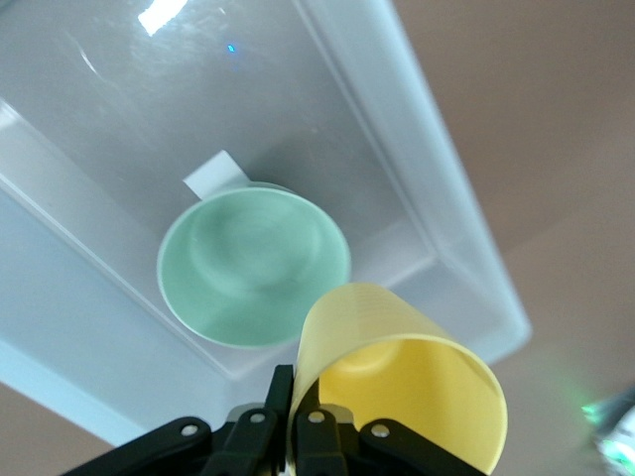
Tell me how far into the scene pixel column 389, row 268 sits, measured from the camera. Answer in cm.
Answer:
31.9cm
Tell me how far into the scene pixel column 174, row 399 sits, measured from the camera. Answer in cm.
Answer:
27.7cm
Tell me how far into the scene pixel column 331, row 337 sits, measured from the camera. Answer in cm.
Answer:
14.6cm
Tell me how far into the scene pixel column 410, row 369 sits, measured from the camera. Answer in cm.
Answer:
20.0cm
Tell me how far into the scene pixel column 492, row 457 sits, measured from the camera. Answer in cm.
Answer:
13.9cm
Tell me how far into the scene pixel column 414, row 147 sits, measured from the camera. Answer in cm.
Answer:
22.0cm
